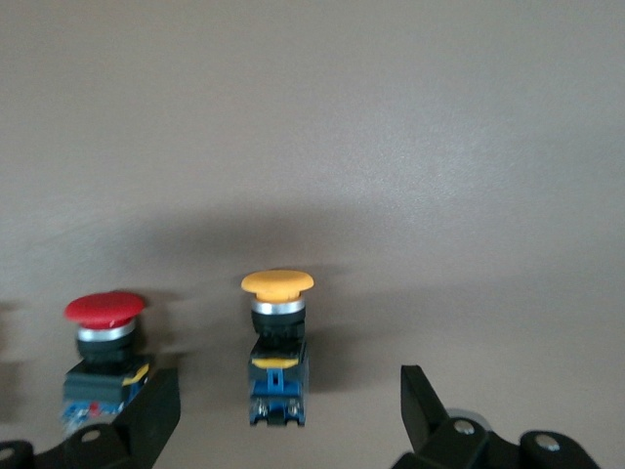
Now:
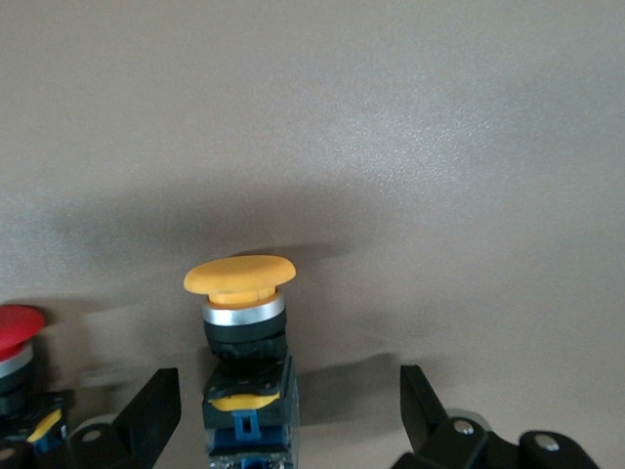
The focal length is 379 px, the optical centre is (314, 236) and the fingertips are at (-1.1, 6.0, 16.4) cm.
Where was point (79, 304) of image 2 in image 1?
[165, 294]
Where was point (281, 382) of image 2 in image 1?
[299, 354]
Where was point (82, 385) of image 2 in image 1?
[160, 352]
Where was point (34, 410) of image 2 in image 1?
[133, 363]
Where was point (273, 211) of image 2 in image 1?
[302, 239]
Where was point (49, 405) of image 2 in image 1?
[141, 362]
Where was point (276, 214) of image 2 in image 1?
[305, 238]
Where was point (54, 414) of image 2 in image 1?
[145, 367]
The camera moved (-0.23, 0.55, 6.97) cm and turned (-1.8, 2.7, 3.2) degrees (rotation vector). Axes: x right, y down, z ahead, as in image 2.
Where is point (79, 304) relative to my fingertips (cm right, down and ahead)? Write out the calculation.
Same point in image 1: (165, 294)
Lens distortion: small
With the camera's turn undone = (165, 294) rotated by (1.8, -2.7, -3.2) degrees = (148, 292)
Parallax in x = 148 - 79 = 69 px
Pixels from centre = 148 - 314 = -166 px
Depth = (focal length · move right - pixels from centre · move ahead) / parallax = (379 · (-0.23) - (-166) · 6.97) / 69 = (-87.17 - (-1157.02)) / 69 = 1069.85 / 69 = 15.5 cm
Right of the camera = (x - centre x) · depth / focal length = (79 - 314) · 15.5 / 379 = -9.6 cm
Down from the camera = (y - centre y) · depth / focal length = (304 - 236) · 15.5 / 379 = 2.8 cm
Offset = (right, down, depth) - fingertips = (-9.6, 2.8, 15.5) - (-1.1, 6.0, 16.4) = (-8.5, -3.2, -0.9) cm
Would closing now pinch that exact spot? no
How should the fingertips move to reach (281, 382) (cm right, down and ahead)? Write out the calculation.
Same point in image 1: (299, 354)
Lens distortion: small
With the camera's turn undone = (299, 354) rotated by (1.8, -2.7, -3.2) degrees = (288, 342)
Parallax in y = 342 - 382 = -40 px
Pixels from centre = 342 - 236 = 106 px
Depth = (focal length · move down - pixels from centre · move ahead) / parallax = (379 · 0.55 - 106 · 6.97) / (-40) = (208.45 - 738.82) / (-40) = -530.37 / (-40) = 13.3 cm
Right of the camera = (x - centre x) · depth / focal length = (281 - 314) · 13.3 / 379 = -1.2 cm
Down from the camera = (y - centre y) · depth / focal length = (382 - 236) · 13.3 / 379 = 5.1 cm
Offset = (right, down, depth) - fingertips = (-1.2, 5.1, 13.3) - (-1.1, 6.0, 16.4) = (-0.1, -0.9, -3.1) cm
Would closing now pinch that exact spot? maybe
